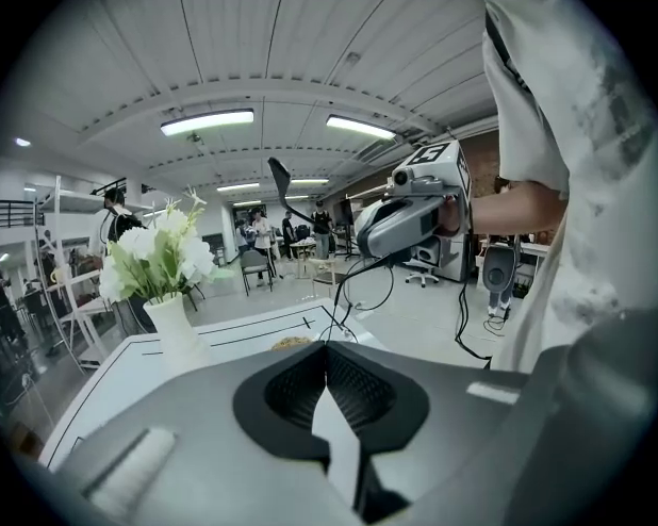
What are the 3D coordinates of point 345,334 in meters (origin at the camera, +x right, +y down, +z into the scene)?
(0.043, 0.186, 0.392)

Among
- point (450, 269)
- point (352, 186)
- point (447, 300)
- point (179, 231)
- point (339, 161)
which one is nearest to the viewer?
point (179, 231)

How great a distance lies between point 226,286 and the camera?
3.22 meters

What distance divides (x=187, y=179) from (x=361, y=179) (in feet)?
17.19

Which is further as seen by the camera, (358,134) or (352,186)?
(352,186)

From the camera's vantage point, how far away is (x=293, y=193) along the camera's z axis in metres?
4.83

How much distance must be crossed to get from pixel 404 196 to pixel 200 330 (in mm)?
643

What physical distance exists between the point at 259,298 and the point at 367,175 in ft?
15.54

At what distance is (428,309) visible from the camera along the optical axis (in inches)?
75.40

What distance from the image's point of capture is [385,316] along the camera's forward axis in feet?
6.22

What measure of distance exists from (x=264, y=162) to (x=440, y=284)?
15.559 ft

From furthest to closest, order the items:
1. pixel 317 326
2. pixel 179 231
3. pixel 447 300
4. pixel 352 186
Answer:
1. pixel 352 186
2. pixel 447 300
3. pixel 317 326
4. pixel 179 231

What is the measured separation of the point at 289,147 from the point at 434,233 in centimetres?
410.0

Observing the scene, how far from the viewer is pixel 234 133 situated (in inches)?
84.79

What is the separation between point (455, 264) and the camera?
2.52 meters

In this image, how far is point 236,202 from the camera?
4.69 meters

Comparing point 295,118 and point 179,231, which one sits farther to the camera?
point 295,118

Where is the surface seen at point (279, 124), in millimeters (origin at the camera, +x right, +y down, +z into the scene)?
(-850, -2446, 2211)

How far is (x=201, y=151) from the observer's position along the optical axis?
6.915 feet

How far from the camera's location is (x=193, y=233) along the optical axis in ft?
0.63

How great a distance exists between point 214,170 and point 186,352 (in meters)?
4.75

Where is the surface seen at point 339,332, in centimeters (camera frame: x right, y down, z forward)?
(2.7, 18.5, 40.5)
